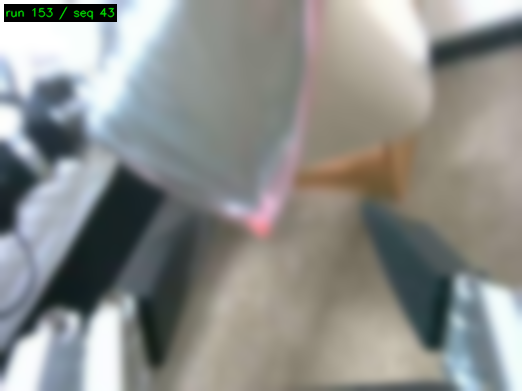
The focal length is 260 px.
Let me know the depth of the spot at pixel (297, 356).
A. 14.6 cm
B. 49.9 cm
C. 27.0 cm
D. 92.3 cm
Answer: B.
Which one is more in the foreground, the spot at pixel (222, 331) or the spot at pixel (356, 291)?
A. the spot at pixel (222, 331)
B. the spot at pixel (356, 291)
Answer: B.
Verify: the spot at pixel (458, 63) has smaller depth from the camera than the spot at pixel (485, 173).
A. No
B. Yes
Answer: A.
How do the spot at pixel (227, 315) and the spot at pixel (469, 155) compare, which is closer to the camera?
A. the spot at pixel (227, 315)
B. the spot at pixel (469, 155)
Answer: B.
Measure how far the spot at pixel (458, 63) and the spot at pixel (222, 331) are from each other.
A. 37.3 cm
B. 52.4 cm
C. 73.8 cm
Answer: C.
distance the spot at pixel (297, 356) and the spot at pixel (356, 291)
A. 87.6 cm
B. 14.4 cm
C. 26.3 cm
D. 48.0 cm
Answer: B.
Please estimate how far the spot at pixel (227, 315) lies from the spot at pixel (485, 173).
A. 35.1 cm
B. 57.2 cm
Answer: B.
